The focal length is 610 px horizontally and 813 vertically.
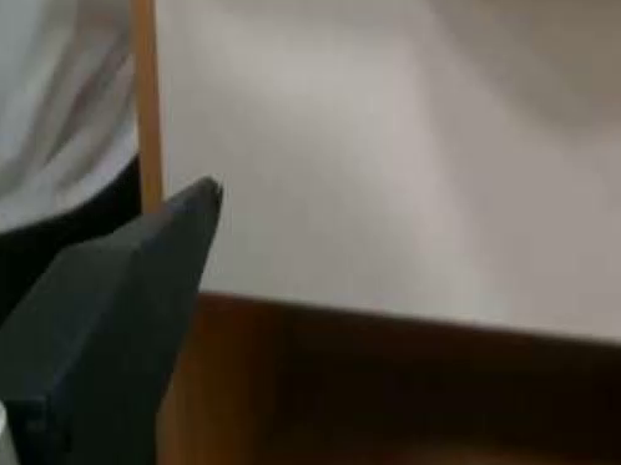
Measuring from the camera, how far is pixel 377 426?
57.5 cm

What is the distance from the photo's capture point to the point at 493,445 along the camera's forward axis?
550mm

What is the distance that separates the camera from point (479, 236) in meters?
0.284

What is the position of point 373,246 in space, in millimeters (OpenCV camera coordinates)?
(31, 5, 297)

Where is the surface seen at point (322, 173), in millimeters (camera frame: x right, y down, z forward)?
(6, -21, 289)

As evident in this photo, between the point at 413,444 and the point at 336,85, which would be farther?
the point at 413,444

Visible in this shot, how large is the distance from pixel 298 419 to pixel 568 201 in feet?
1.209

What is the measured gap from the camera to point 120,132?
1.283 feet

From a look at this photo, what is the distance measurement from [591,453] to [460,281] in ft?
1.109

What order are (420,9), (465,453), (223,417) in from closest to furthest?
(420,9), (223,417), (465,453)

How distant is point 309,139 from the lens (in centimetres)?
28.5

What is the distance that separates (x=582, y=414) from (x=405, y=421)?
6.99 inches

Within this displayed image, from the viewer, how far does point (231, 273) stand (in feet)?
1.047

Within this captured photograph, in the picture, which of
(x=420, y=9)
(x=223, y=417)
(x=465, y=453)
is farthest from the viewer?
(x=465, y=453)

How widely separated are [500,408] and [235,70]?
1.371 ft

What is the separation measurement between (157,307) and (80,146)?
0.912 ft

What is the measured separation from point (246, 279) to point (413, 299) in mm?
84

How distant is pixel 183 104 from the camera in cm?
29.4

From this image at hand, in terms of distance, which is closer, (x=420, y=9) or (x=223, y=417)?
(x=420, y=9)

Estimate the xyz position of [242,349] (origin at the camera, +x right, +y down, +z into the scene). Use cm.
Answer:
(-4.7, 6.3, 46.7)

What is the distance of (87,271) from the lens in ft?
0.334

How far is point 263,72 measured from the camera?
27.9 centimetres
